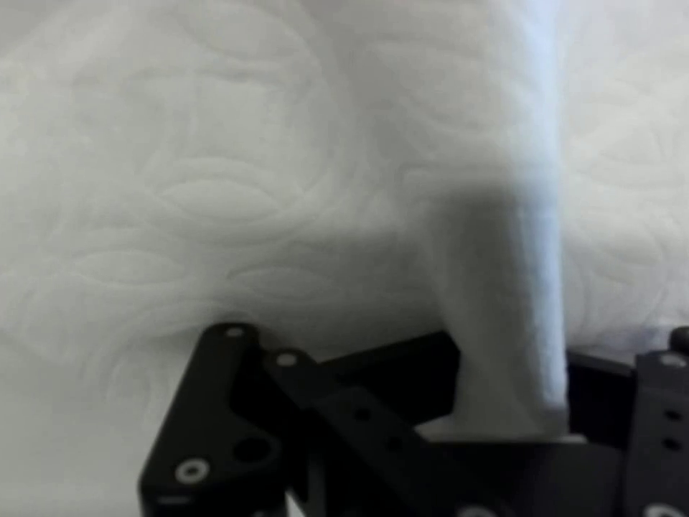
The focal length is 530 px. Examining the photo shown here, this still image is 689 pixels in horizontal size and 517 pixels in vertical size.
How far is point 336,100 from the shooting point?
0.113m

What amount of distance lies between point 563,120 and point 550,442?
0.069 m

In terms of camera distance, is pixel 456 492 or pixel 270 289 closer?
pixel 456 492

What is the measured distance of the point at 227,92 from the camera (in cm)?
11.0

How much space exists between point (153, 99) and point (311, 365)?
0.065 meters

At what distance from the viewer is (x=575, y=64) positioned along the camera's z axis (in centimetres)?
11.3

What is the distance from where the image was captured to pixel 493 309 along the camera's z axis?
0.126 metres

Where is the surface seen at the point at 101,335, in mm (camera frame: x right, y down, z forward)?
(-60, 19, 130)

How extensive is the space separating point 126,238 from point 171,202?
0.014m

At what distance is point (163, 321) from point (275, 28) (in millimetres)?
73

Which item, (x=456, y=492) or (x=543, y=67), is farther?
(x=543, y=67)

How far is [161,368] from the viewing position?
136mm

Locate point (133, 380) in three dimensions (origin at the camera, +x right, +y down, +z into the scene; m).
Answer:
(-0.054, 0.032, 0.136)

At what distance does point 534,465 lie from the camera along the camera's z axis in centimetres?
8.7

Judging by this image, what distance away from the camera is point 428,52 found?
0.107 m

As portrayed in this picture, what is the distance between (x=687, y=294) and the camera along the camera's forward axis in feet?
0.441

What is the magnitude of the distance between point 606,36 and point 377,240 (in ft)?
0.212

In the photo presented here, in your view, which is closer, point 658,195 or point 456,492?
point 456,492

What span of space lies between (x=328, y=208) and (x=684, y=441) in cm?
8.0

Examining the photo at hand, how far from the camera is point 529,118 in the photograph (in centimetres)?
11.3

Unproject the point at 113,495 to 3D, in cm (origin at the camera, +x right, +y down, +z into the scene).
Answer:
(-6.6, 6.8, 15.1)
